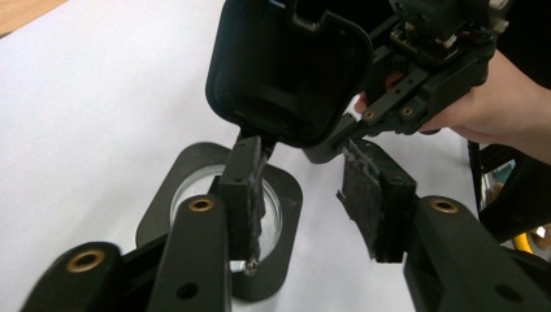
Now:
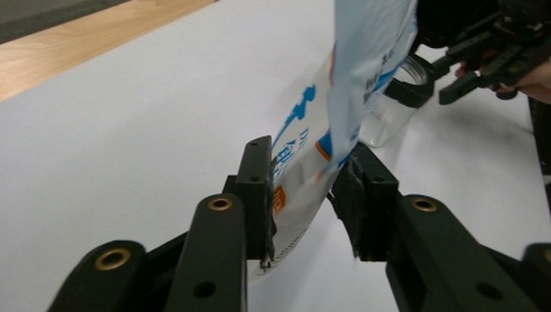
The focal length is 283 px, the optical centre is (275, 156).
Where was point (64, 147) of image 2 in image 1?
out of view
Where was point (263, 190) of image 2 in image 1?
on the gripper
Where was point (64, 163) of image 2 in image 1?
out of view
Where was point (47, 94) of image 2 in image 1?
out of view
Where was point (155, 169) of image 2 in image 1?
out of view
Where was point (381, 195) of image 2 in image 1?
on the gripper
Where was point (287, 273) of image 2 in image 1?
out of view
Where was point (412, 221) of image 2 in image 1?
on the gripper
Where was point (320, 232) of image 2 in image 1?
out of view
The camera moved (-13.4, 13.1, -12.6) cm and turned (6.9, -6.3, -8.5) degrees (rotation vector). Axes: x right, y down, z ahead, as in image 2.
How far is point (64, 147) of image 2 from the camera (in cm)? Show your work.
In image 1: out of view, so can't triangulate
Estimated depth: about 21.1 cm
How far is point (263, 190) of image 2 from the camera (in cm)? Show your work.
In image 1: it moves with the camera, so can't triangulate
Estimated depth: about 7.8 cm
